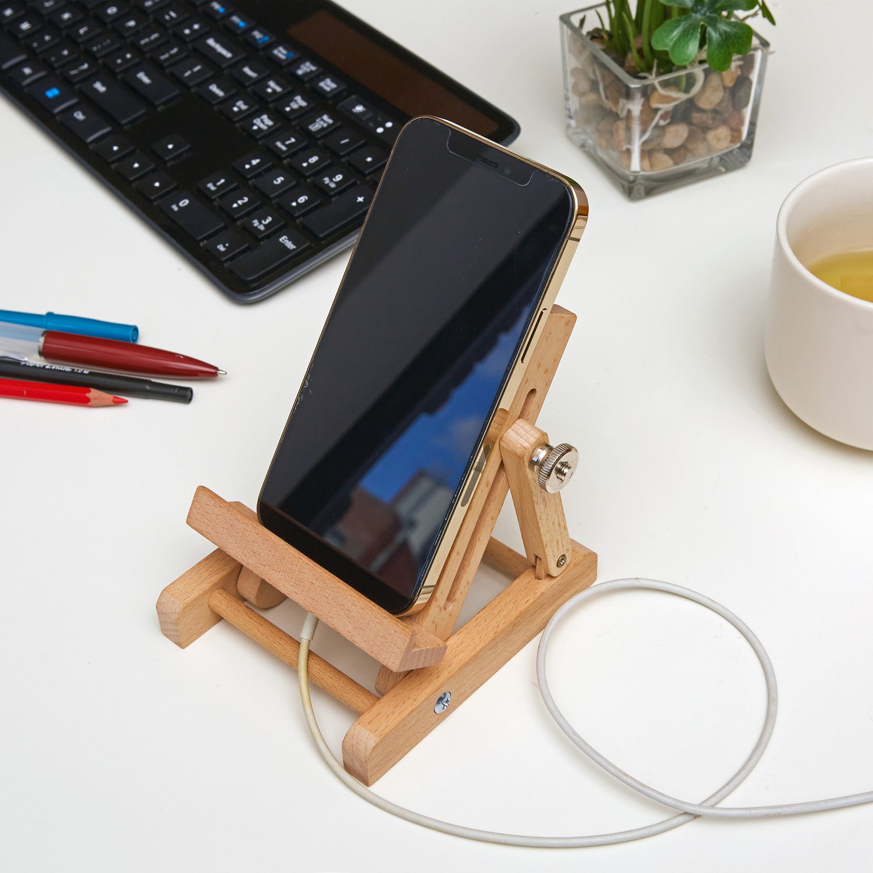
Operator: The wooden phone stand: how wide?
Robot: ~9.8 cm
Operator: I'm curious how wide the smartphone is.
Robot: ~5.9 cm
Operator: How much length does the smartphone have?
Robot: ~13.3 cm
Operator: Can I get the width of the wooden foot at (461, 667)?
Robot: ~1.4 cm
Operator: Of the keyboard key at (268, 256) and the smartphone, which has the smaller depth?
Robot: the smartphone
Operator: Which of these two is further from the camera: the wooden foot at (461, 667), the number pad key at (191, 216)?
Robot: the number pad key
